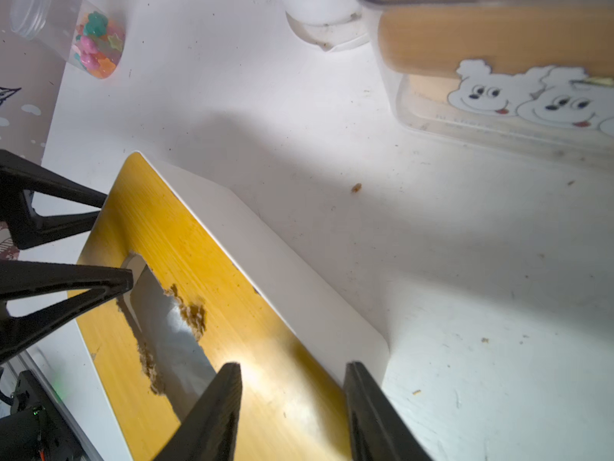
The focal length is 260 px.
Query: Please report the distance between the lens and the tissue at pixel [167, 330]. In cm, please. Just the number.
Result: 14.4
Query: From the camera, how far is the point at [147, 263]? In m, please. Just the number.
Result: 0.154
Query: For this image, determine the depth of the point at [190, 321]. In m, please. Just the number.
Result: 0.137
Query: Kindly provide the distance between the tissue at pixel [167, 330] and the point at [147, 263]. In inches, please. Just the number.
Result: 1.6
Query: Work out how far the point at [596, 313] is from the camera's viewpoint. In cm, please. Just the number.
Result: 14.6
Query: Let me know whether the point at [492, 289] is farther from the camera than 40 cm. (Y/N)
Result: N
